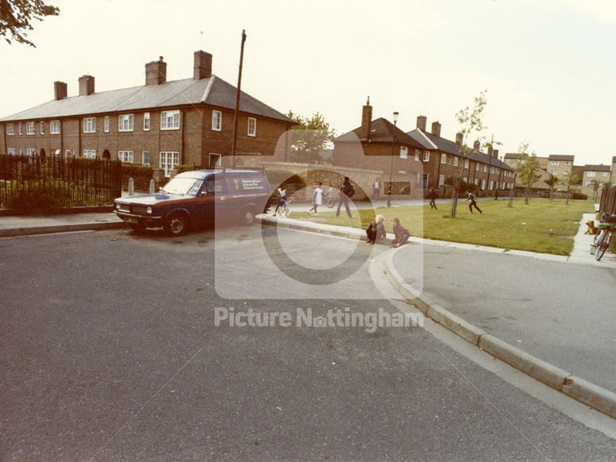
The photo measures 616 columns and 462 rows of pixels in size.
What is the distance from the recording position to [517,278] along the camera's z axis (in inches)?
292

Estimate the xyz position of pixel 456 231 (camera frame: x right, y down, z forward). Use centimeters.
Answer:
(579, 0, 1445)

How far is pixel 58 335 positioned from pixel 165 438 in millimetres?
2468

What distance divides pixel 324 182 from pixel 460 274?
21.3 metres

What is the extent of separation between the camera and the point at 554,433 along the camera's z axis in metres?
2.95

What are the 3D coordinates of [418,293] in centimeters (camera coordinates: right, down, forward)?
(184, 104, 620)

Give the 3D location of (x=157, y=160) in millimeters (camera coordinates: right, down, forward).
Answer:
(-12985, -6088, 32937)

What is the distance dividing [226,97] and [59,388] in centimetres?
3164

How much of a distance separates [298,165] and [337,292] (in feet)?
69.2

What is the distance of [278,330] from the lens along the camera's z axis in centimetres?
479

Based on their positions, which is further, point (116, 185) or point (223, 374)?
point (116, 185)

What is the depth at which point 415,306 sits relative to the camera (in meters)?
6.04

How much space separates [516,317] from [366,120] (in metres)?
40.2

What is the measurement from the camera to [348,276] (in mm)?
7903

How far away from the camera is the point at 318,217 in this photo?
1724 centimetres

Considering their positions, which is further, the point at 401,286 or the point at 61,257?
the point at 61,257

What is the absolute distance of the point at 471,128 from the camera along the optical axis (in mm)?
21273

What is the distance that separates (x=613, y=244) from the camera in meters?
11.7

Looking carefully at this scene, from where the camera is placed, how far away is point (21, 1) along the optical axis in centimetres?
1018

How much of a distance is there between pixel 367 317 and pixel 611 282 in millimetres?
5607

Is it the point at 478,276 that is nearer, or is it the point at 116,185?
the point at 478,276

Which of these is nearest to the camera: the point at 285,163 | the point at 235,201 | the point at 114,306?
the point at 114,306

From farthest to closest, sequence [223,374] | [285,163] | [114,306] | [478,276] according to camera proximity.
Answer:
[285,163] > [478,276] > [114,306] > [223,374]
